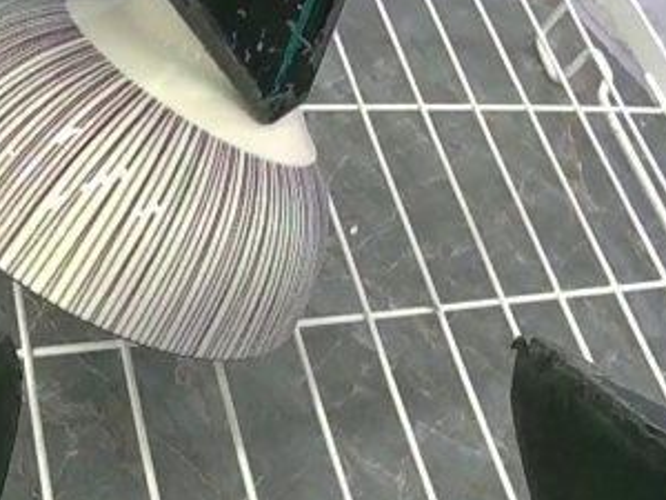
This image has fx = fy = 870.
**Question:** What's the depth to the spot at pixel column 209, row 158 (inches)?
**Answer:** ~7.0 in

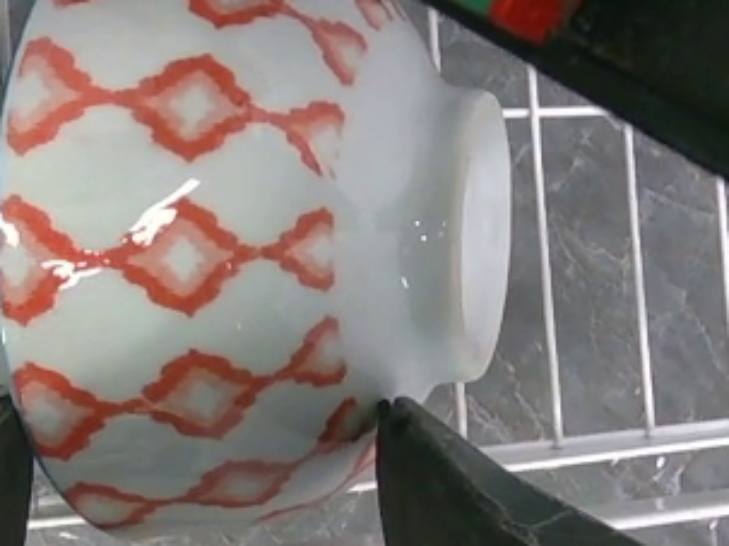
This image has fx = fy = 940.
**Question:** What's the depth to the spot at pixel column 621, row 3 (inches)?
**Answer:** ~2.6 in

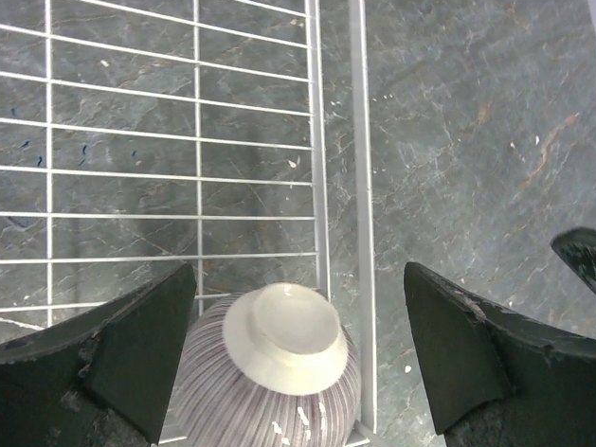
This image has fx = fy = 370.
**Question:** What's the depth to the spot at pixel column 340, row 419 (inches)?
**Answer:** ~7.3 in

